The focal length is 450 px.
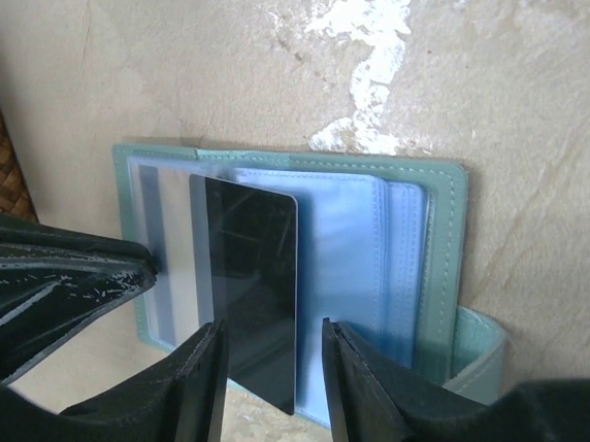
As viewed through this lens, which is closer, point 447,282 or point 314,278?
point 447,282

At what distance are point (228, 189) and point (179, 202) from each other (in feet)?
0.10

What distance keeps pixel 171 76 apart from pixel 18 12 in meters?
0.14

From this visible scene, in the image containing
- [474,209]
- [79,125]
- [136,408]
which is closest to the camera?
[136,408]

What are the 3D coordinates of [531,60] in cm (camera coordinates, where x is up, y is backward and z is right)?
(3.9, -11.0, 5.7)

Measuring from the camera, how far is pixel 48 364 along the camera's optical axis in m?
0.33

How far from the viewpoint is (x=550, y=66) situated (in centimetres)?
10.9

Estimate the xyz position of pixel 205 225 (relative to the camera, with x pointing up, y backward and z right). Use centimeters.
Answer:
(-0.2, -18.2, -3.7)

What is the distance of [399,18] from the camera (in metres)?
0.13

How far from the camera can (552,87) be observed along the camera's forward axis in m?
0.11

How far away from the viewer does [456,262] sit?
130mm

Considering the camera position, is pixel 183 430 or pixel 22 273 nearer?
pixel 183 430

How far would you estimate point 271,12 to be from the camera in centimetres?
15.1

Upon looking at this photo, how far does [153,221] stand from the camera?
0.667ft

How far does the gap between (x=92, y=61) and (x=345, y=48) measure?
0.14 metres

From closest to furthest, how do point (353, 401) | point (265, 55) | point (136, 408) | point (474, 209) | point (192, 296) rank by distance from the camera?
point (136, 408), point (353, 401), point (474, 209), point (265, 55), point (192, 296)

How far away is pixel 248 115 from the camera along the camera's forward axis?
0.17 m

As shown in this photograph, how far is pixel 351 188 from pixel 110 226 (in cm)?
14.8

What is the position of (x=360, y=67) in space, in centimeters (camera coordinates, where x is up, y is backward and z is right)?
(4.6, -13.6, 2.0)

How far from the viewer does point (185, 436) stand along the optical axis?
8.0cm

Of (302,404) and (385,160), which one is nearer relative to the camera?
(385,160)

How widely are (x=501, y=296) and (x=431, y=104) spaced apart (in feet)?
0.19

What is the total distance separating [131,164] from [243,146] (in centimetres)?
6.8
